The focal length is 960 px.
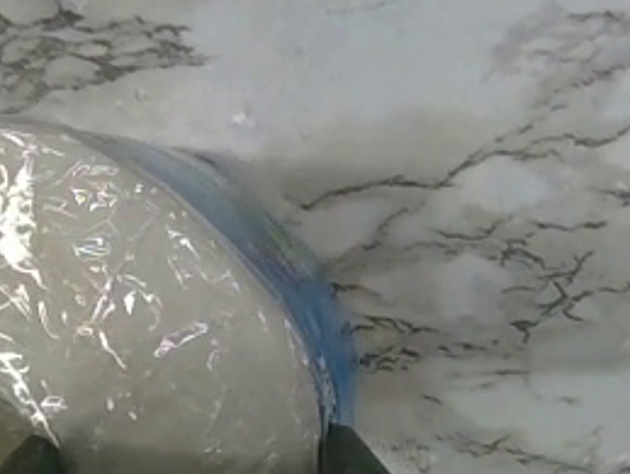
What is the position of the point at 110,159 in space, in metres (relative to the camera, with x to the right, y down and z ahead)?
(-0.029, -0.011, 0.133)

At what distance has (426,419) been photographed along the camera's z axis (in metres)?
0.247

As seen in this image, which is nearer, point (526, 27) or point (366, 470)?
point (366, 470)

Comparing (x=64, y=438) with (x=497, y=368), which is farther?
(x=497, y=368)

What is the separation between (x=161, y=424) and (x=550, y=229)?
0.138m

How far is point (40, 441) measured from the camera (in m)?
0.129

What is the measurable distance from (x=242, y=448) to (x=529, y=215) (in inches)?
5.20

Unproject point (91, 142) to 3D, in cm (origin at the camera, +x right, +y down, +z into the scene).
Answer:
(-3.2, -1.3, 13.4)

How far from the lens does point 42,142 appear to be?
133 millimetres

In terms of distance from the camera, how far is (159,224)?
0.132 m

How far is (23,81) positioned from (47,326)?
14.4 centimetres

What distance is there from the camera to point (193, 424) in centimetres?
13.2

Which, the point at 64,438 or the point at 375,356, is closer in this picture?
the point at 64,438

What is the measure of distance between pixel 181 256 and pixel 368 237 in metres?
0.120

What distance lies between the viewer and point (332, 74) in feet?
0.812

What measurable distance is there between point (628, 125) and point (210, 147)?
0.340 ft

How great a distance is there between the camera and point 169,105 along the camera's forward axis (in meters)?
0.253

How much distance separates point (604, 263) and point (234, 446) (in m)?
0.138

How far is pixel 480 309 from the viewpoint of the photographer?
245 mm

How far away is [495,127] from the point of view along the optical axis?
24.3cm

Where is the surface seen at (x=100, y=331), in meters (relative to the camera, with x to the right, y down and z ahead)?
(-0.030, 0.013, 0.132)
